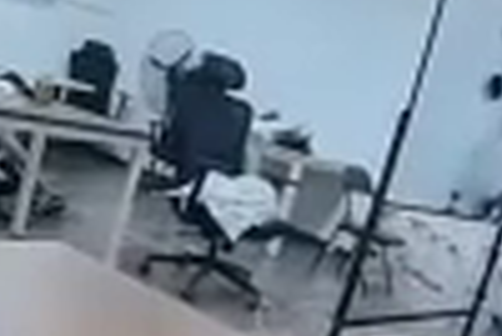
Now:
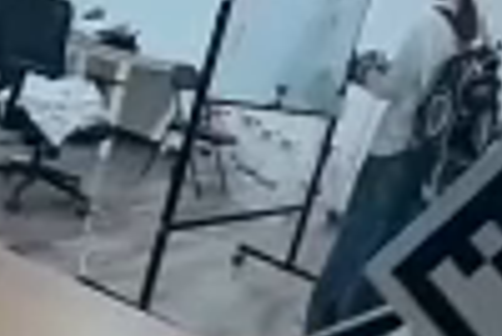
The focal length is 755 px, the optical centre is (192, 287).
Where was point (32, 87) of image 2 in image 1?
[213, 184]
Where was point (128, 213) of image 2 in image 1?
[296, 308]
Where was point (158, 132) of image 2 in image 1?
[326, 232]
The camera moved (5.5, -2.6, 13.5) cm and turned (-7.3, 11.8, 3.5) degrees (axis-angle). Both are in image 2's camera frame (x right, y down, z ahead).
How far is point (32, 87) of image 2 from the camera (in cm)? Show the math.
Match in image 1: (213, 184)
Lens distortion: too large to triangulate
Estimated depth ≈ 356.3 cm
